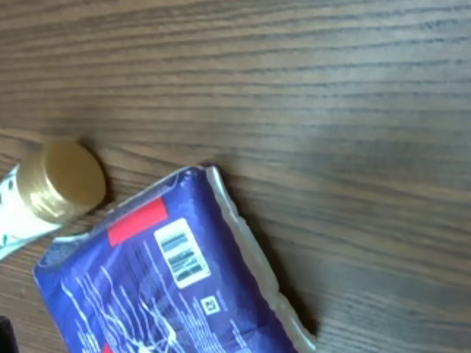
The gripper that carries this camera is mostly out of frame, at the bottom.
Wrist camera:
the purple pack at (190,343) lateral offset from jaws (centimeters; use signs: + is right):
-2.8
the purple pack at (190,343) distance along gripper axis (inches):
4.6
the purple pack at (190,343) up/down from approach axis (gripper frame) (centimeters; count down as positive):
11.5
